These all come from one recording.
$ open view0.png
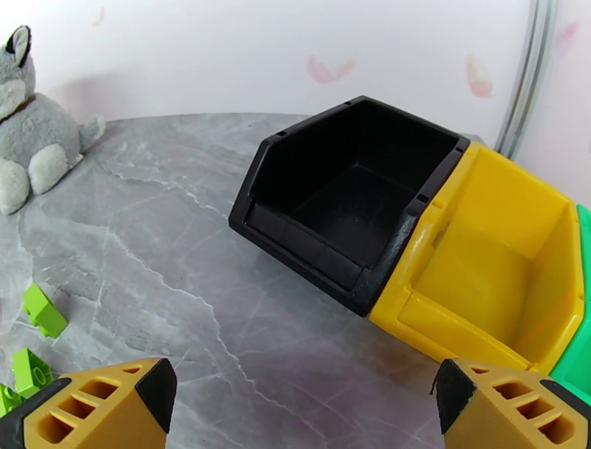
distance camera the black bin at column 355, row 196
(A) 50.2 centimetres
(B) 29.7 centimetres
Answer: B
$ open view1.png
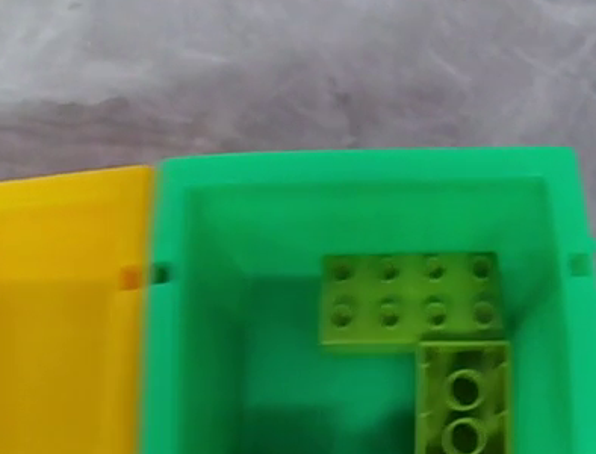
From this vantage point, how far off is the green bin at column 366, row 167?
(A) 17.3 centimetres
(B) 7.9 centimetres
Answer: A
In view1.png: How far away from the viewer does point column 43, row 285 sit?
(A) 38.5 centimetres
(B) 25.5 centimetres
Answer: B
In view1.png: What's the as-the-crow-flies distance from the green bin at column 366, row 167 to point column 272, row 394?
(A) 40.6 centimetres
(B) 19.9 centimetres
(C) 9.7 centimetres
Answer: C
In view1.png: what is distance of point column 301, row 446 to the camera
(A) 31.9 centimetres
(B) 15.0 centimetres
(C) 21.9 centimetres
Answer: C
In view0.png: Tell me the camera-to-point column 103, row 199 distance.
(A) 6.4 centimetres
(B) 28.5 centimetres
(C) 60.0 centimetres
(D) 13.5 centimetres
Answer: B
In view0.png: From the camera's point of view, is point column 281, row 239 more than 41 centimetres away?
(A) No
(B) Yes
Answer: A
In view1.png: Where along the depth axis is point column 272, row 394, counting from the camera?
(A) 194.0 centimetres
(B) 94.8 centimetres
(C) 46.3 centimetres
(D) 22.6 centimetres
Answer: D
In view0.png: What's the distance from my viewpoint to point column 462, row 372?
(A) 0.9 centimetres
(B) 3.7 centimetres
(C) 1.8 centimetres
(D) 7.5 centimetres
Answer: D
